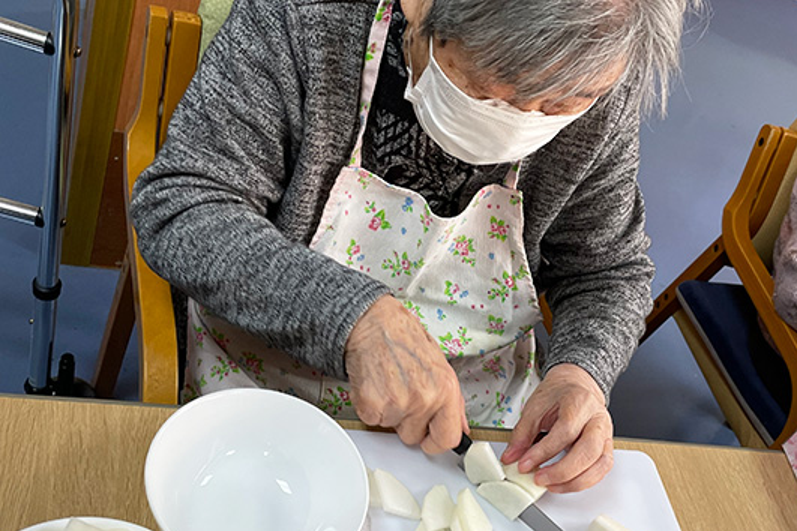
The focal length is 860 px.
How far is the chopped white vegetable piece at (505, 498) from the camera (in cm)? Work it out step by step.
Opposite edges: (479, 485), (519, 518)
Physical size: about 5.5 cm
Size in the image = sqrt((519 - 479)^2 + (518 - 485)^2) = 52 px
Depth = focal length * physical size / size in the image = 860 * 5.5 / 52 = 91.0 cm
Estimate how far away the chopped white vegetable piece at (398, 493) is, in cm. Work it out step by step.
Opposite edges: (371, 473), (418, 520)
Physical size: about 6.8 cm
Size in the image = sqrt((418 - 371)^2 + (520 - 473)^2) = 66 px
Depth = focal length * physical size / size in the image = 860 * 6.8 / 66 = 88.6 cm
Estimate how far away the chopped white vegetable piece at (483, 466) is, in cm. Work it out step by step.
Opposite edges: (476, 440), (476, 486)
Physical size: about 4.9 cm
Size in the image = 486 - 440 = 46 px
Depth = focal length * physical size / size in the image = 860 * 4.9 / 46 = 91.6 cm
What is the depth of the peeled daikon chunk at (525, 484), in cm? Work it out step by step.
Opposite edges: (506, 465), (543, 495)
Physical size: about 5.2 cm
Size in the image = sqrt((543 - 506)^2 + (495 - 465)^2) = 48 px
Depth = focal length * physical size / size in the image = 860 * 5.2 / 48 = 93.2 cm
